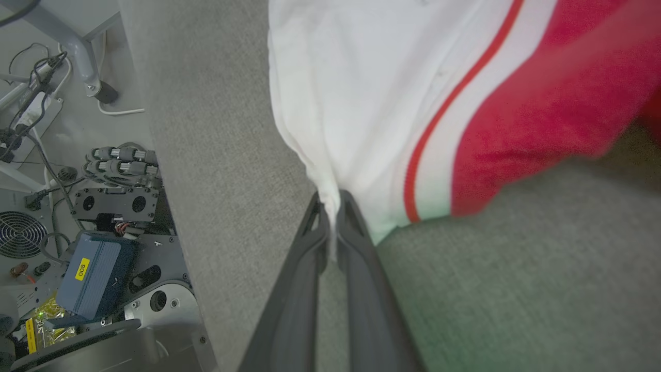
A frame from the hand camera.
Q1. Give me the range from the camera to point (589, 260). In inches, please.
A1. 3.0 inches or so.

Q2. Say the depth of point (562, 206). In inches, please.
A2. 3.2 inches or so.

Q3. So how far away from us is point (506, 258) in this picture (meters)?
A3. The depth is 0.082 meters.

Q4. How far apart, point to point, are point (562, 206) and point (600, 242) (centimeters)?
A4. approx 1.5 centimeters

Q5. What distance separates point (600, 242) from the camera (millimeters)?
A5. That's 75 millimeters.

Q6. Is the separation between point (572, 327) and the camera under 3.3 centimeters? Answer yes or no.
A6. No

